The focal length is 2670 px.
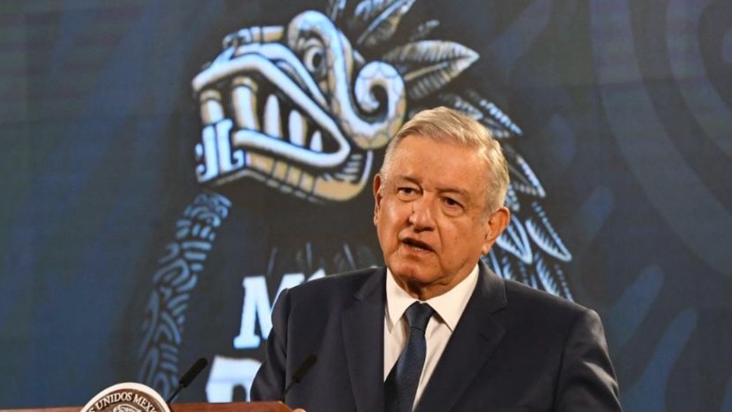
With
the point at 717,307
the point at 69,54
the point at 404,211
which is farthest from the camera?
the point at 69,54

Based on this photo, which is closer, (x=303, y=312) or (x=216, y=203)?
(x=303, y=312)

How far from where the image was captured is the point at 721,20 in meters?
8.22

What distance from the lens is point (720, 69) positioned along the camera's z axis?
818 cm

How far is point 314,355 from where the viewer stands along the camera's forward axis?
4.95m

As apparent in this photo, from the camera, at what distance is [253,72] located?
9082 mm

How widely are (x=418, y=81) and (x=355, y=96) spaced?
252 millimetres

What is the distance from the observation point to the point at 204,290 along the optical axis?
8.96 metres

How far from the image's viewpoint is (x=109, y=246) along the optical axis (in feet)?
30.3

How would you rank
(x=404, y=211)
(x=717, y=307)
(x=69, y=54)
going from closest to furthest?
1. (x=404, y=211)
2. (x=717, y=307)
3. (x=69, y=54)

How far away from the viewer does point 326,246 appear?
8813 mm

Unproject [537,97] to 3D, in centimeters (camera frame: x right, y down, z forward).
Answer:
(54, -35, 849)

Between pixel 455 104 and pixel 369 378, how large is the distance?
3.33m

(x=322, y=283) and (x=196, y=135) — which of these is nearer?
(x=322, y=283)

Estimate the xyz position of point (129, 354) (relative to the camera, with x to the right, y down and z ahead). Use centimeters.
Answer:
(-80, 51, 908)

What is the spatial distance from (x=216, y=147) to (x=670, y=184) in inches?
66.6

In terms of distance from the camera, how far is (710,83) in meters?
8.20

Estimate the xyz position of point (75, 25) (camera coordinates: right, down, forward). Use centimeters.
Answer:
(-103, -64, 951)

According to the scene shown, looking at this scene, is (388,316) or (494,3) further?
(494,3)

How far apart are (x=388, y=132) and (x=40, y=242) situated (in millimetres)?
1438

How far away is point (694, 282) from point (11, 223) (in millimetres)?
2647

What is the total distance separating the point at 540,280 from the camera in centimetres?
839

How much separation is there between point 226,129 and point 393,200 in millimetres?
3634
